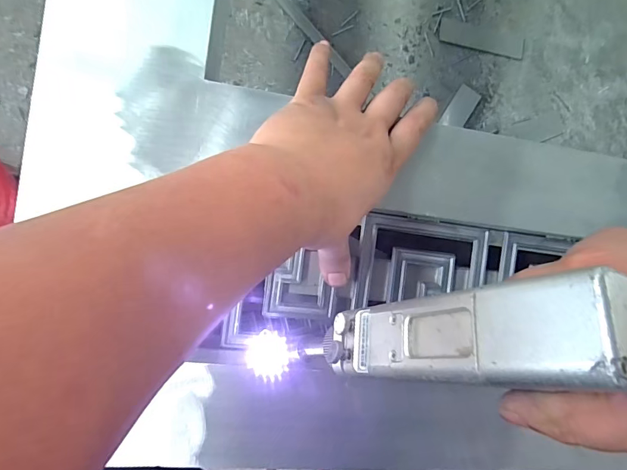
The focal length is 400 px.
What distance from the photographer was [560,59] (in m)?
0.846

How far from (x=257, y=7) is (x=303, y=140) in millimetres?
668

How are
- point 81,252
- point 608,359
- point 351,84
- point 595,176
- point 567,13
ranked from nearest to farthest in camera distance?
point 608,359 → point 81,252 → point 351,84 → point 595,176 → point 567,13

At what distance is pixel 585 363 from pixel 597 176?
270 millimetres

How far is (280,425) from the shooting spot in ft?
0.936

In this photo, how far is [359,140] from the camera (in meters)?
0.247

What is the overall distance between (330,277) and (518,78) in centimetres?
78.2

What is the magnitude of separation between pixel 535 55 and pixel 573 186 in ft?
2.299

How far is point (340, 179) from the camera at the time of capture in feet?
0.724

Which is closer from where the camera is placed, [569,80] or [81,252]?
[81,252]

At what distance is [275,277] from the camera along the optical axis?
0.313 metres

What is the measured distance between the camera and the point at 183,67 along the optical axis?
267 mm

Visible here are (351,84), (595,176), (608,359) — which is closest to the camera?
(608,359)

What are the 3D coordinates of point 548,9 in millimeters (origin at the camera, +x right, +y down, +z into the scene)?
(520, -499, 839)

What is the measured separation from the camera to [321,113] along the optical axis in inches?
9.73

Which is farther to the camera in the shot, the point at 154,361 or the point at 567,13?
the point at 567,13

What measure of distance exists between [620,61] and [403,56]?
1.711ft

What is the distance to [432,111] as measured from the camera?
0.274 metres

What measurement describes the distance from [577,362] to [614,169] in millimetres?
280

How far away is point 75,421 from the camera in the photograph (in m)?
0.112

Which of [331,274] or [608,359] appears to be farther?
[331,274]

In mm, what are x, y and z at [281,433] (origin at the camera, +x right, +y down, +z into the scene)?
(-22, 138, 285)

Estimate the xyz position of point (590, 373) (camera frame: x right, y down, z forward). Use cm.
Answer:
(7.3, 3.6, 10.3)
